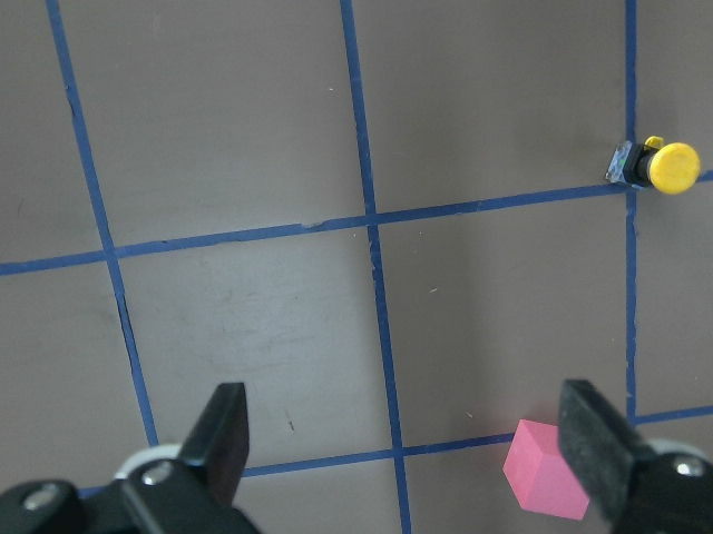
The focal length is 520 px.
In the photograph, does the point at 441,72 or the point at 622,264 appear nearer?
the point at 441,72

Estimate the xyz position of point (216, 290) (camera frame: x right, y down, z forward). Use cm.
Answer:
(-13.8, 2.4, 48.4)

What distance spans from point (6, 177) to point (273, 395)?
30.9cm

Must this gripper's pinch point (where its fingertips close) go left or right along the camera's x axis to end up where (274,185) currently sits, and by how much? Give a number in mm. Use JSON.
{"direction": "left", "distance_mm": 92}

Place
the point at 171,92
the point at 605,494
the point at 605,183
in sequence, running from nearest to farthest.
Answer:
1. the point at 605,494
2. the point at 171,92
3. the point at 605,183

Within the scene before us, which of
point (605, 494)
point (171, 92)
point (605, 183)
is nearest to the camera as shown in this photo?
point (605, 494)

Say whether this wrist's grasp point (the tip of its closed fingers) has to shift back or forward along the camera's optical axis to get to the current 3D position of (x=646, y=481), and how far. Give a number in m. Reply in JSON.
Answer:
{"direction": "back", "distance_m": 0.061}

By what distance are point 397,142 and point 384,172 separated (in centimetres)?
2.8

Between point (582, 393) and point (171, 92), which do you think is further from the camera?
point (171, 92)

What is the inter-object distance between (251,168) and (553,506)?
414 mm

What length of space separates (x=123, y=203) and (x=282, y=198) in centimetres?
14.1

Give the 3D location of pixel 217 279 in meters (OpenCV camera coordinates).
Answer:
(-0.136, 0.013, 0.482)

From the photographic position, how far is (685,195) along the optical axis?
481mm

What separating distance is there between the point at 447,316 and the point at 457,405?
3.73 inches

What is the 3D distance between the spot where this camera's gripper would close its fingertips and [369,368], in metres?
0.35

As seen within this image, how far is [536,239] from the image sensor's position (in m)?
0.48

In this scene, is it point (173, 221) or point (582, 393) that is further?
point (173, 221)

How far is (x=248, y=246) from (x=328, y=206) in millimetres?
81

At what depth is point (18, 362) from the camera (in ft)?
1.62

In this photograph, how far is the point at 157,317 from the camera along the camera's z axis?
0.49 metres

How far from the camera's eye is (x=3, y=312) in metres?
0.48

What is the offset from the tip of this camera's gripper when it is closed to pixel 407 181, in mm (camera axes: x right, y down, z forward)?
(26, -114, 309)

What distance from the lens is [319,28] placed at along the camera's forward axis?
1.431 feet

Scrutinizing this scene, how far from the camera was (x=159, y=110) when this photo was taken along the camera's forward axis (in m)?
0.45

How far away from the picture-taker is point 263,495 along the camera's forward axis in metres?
0.54

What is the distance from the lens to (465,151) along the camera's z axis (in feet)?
1.52

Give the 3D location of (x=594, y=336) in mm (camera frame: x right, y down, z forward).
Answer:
(224, 70, 509)
